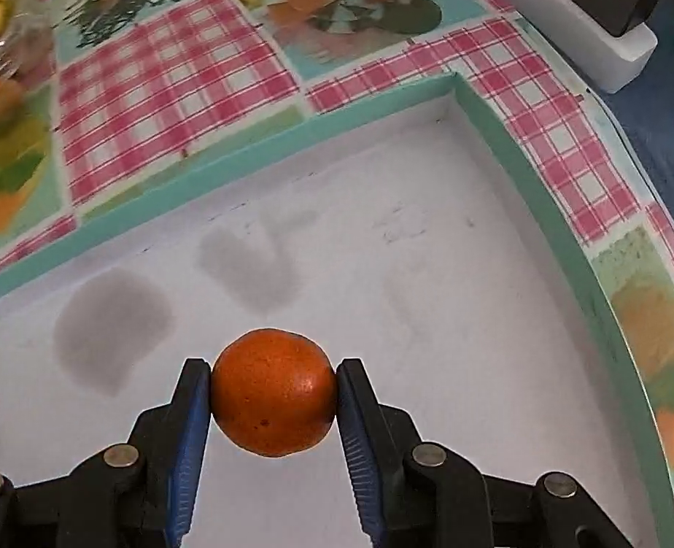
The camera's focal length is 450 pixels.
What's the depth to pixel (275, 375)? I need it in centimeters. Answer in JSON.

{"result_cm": 10.9}

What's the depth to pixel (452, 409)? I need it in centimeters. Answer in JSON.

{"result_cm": 15.3}

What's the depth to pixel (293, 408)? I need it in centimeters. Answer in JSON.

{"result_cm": 10.9}

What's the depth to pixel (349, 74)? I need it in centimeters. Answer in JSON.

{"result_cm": 19.0}

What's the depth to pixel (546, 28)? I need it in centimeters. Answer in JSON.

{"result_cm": 20.1}

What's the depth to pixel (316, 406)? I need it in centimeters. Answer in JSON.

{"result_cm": 11.2}

